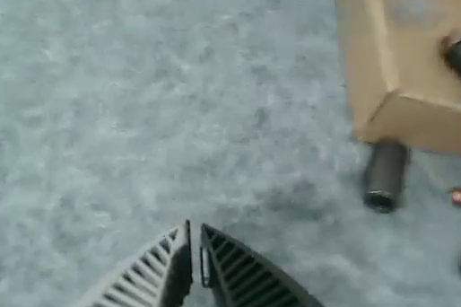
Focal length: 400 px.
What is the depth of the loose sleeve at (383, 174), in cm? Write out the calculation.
Actual size ≈ 1.9 cm
Edges: (364, 171), (404, 179)
Size in pixels = √((404 - 364)² + (179 - 171)²) = 41 px
Distance = focal length · actual size / size in pixels = 400 · 1.9 / 41 = 18.5 cm
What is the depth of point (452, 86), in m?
0.246
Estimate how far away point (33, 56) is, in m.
0.217
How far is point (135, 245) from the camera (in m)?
0.175
